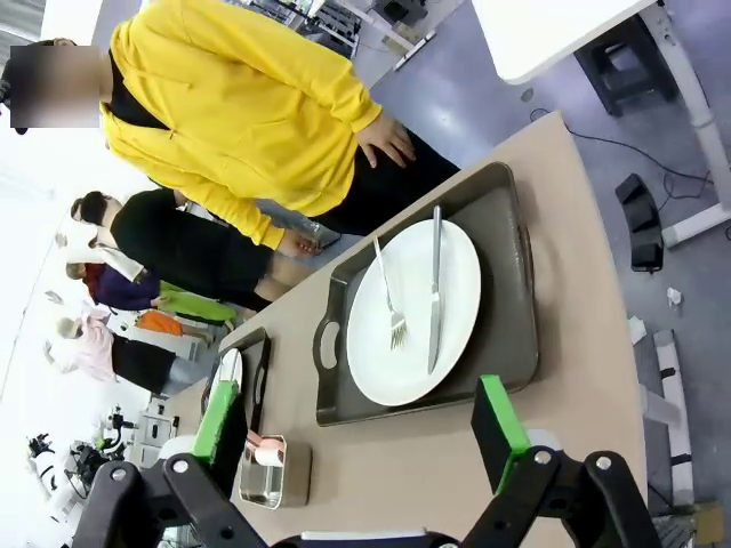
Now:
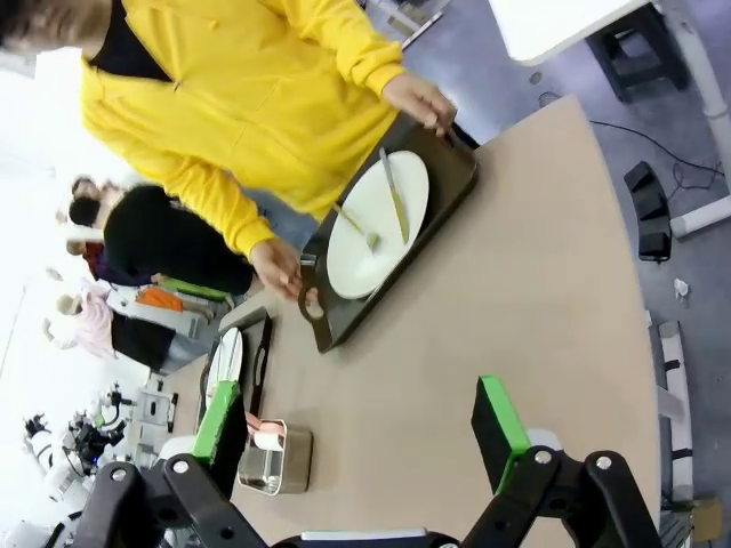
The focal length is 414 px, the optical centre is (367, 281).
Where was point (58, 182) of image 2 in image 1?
[57, 204]
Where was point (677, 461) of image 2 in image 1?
[677, 467]
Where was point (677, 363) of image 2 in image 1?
[673, 371]
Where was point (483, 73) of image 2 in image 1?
[475, 92]
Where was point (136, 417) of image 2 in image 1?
[138, 440]
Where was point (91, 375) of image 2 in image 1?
[92, 398]
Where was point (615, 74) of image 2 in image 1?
[604, 89]
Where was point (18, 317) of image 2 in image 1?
[18, 340]
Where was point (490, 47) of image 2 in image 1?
[481, 66]
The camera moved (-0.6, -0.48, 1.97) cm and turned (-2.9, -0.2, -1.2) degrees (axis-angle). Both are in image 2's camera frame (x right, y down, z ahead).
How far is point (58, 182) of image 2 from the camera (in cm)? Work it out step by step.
In image 1: (57, 204)
Lens distortion: too large to triangulate
Estimated depth ≈ 384.9 cm
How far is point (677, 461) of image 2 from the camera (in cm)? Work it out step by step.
In image 1: (677, 467)
Lens distortion: too large to triangulate
Estimated depth ≈ 76.6 cm
